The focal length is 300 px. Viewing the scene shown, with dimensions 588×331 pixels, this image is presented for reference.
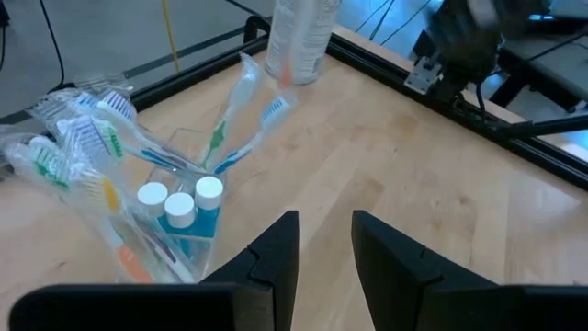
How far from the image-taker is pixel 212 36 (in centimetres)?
224.5

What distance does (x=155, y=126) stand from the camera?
408 mm

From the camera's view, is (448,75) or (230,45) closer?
(448,75)

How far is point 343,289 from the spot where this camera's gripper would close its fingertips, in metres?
0.24

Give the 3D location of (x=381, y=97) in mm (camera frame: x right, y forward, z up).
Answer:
(172, 601, 144)

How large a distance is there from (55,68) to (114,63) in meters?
0.29

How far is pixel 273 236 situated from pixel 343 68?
2.023 ft

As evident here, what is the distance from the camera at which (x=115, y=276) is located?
277 millimetres

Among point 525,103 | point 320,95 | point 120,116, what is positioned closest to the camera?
point 120,116

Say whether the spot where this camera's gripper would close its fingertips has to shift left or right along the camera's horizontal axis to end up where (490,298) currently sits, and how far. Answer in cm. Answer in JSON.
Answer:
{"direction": "right", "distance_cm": 1.7}

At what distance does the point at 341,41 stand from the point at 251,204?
0.49 m

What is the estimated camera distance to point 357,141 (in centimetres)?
49.2

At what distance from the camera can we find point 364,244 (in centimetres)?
9.1

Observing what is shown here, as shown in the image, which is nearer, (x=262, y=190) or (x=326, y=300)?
(x=326, y=300)

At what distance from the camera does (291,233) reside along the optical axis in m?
0.09

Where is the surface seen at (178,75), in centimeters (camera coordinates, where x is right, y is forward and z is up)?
(-18.5, 46.5, 14.5)

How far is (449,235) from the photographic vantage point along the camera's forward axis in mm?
404

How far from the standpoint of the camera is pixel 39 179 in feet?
0.48

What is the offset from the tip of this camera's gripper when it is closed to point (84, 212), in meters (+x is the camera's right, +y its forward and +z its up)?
(-0.119, 0.041, -0.004)

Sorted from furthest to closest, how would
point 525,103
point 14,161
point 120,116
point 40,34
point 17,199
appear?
point 40,34, point 525,103, point 17,199, point 120,116, point 14,161

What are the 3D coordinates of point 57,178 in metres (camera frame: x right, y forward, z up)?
(-0.116, 0.143, -0.005)

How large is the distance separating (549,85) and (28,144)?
40.84 inches

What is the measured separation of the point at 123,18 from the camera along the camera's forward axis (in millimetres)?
2102

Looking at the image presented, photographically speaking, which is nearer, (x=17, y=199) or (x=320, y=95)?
(x=17, y=199)

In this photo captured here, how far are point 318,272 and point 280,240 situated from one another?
10.42 inches

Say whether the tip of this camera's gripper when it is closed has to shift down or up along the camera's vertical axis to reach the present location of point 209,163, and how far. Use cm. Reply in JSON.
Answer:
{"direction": "up", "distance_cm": 2.4}

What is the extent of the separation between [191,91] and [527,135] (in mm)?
616
